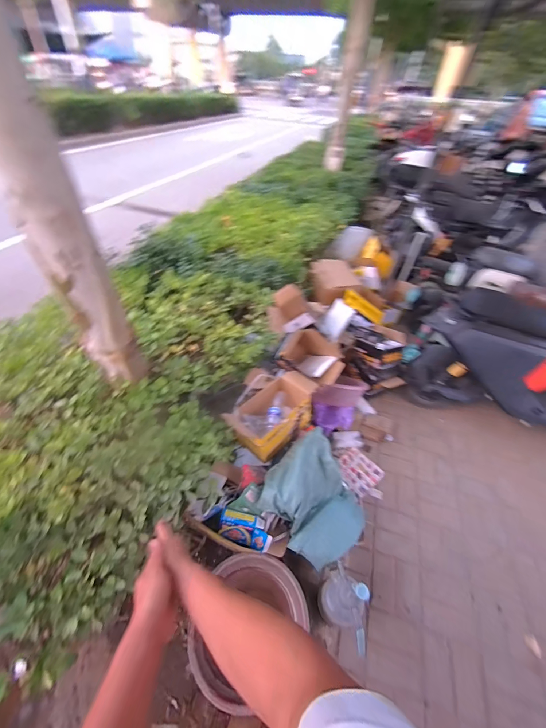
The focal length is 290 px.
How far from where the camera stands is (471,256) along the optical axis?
208.4 cm

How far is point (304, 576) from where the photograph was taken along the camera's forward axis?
3.925ft

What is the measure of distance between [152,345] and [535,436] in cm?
216.0

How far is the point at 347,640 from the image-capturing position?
104.4 centimetres

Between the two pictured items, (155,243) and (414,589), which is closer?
(414,589)

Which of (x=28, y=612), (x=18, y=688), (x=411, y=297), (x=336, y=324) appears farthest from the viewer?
(x=411, y=297)

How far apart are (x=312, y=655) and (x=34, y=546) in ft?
3.149

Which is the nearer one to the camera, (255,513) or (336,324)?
(255,513)

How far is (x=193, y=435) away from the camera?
1118 millimetres

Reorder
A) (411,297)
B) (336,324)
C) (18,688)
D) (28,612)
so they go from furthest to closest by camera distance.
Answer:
1. (411,297)
2. (336,324)
3. (18,688)
4. (28,612)

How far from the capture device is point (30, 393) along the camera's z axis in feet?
4.043

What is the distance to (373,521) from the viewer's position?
1331mm

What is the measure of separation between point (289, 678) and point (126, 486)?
2.787ft

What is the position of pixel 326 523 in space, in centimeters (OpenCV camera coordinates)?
(20.9, 61.9, 112.1)

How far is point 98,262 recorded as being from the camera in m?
0.910

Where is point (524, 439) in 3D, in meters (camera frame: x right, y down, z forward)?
(1.399, 0.416, 1.607)

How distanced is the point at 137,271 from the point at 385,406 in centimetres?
191.6

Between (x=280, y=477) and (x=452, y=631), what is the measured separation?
0.835m

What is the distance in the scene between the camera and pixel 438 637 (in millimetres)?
1050

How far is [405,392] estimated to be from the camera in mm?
1712

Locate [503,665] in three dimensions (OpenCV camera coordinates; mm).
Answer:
(798, 1042, 999)

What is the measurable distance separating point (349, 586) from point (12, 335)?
6.216 feet

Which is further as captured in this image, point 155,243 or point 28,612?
point 155,243
